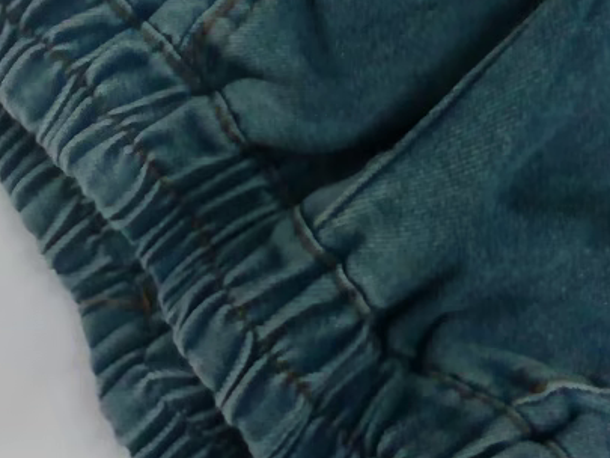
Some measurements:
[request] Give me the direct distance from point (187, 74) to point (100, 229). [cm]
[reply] 4.4
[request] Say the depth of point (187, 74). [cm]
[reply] 22.1
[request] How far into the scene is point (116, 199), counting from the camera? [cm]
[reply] 20.9
